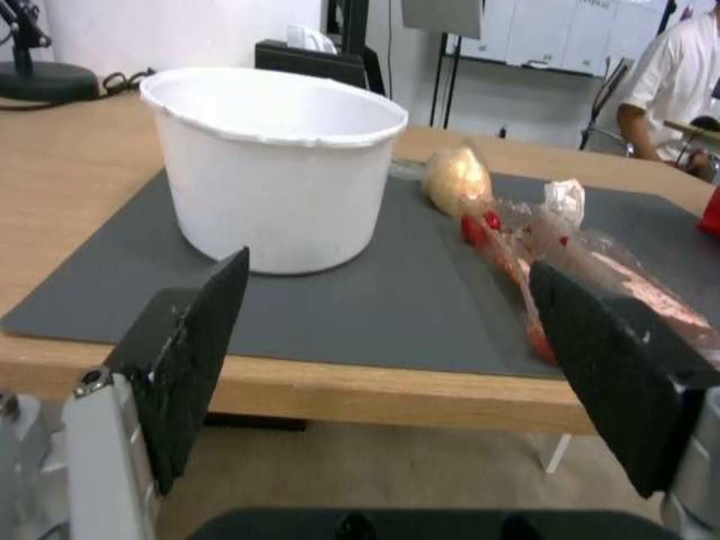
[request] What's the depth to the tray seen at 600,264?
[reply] Roughly 12.8 in
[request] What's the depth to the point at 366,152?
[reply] Roughly 10.6 in
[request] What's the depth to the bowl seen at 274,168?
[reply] Roughly 9.8 in
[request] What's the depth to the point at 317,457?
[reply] Roughly 44.8 in
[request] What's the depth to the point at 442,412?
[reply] Roughly 9.4 in
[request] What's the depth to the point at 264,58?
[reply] Roughly 25.6 in
